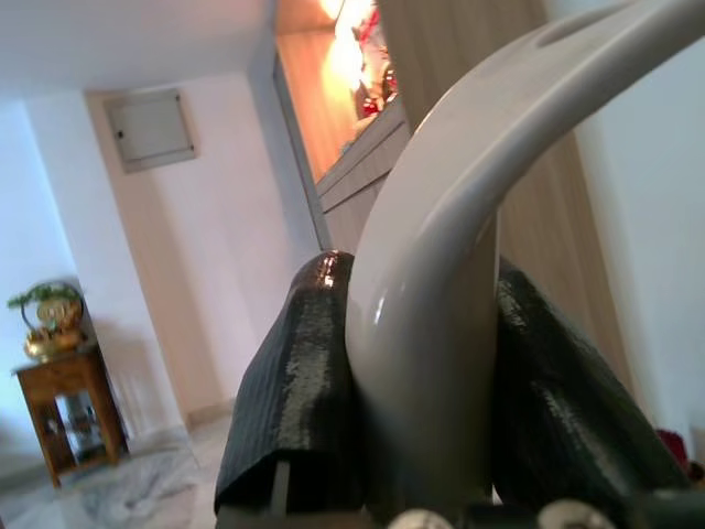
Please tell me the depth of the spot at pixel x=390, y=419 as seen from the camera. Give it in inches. 2.5 in
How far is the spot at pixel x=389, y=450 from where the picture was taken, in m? 0.064 m
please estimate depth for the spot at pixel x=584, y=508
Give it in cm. 7.3 cm
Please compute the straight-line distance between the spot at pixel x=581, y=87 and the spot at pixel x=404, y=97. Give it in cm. 96.6 cm
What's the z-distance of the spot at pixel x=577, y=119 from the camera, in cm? 8.5 cm
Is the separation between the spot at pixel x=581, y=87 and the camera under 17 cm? Yes
